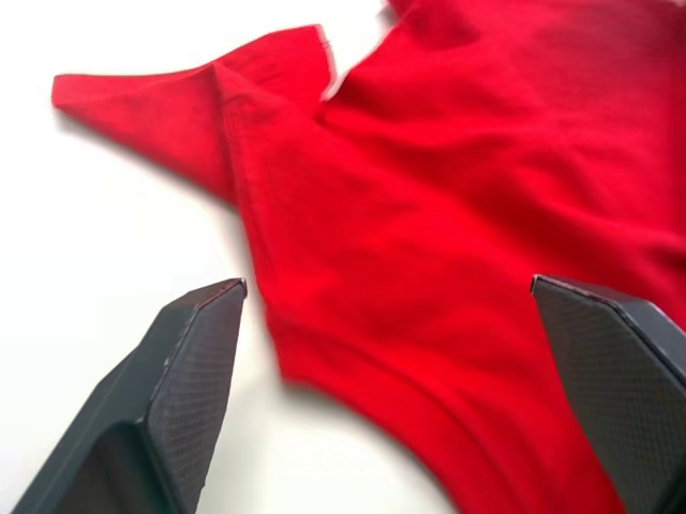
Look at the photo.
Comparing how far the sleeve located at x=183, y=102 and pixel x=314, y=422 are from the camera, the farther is the sleeve located at x=183, y=102.
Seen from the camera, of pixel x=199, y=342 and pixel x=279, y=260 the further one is pixel x=279, y=260.
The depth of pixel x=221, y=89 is 161 mm.
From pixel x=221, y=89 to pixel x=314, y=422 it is 125 mm.
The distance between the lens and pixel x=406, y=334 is 130 mm.
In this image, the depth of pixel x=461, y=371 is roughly 126 mm.
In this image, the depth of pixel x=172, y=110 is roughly 163 mm.
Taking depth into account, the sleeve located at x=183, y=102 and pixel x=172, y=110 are 6 mm apart.
